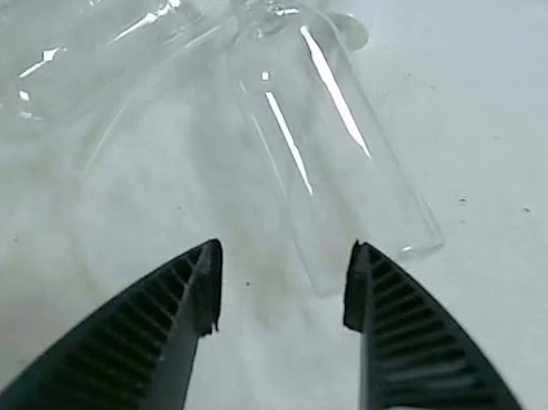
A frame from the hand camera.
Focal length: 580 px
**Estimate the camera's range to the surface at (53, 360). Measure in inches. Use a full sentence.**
From the viewpoint of this photo, the surface at (53, 360) is 3.7 in away.

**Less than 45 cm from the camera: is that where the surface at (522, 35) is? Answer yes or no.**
Yes.

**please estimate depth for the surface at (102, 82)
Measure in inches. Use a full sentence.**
The distance between the lens and the surface at (102, 82) is 8.3 in.

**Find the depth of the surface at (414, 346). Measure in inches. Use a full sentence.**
The camera is separated from the surface at (414, 346) by 3.9 in.

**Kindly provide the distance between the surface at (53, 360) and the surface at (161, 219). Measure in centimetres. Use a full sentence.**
The direct distance between the surface at (53, 360) and the surface at (161, 219) works out to 10.2 cm.

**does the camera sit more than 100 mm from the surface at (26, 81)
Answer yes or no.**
Yes.

